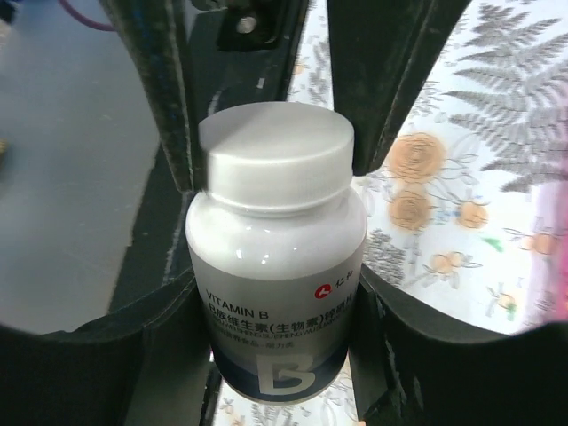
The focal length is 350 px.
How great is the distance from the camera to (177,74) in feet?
0.195

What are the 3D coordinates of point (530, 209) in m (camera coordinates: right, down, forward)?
(0.156, -0.005, 0.219)

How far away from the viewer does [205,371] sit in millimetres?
118

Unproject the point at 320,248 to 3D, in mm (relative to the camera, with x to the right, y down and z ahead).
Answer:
(8, 7, 81)

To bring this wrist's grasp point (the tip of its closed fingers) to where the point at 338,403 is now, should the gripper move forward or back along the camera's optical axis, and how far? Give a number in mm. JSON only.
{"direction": "forward", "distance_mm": 78}

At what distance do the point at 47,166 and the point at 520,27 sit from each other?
1.613ft

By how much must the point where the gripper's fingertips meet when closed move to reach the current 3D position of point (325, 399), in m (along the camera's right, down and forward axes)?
(0.029, 0.103, 0.082)

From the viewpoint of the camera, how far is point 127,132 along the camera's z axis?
0.378 meters

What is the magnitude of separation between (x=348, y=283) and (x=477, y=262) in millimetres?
168

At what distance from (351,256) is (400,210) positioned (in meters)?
0.174

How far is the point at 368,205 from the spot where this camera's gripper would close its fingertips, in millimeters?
129

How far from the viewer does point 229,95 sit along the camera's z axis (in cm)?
34.0

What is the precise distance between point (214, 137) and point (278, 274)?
0.035 meters

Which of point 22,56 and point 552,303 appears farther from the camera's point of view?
point 22,56

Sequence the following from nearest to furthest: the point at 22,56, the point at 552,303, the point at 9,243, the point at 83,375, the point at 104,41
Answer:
1. the point at 83,375
2. the point at 552,303
3. the point at 9,243
4. the point at 104,41
5. the point at 22,56

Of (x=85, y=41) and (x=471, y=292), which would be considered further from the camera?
(x=85, y=41)

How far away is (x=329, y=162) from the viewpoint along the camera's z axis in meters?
0.075

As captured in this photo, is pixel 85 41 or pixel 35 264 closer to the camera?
pixel 35 264

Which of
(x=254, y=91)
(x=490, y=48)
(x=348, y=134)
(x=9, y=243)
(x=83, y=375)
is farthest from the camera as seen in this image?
(x=9, y=243)

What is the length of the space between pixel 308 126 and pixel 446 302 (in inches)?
7.30

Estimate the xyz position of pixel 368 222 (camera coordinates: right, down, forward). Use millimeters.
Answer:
(61, 4, 254)

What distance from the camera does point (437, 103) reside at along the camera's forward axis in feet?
0.856

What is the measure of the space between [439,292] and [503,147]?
108mm

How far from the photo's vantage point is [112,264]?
0.332 meters

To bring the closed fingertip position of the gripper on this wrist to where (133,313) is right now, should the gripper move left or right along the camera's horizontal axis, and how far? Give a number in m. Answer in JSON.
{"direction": "left", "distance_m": 0.035}

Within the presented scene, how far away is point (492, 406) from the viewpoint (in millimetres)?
46

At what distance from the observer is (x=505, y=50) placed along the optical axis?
0.832 feet
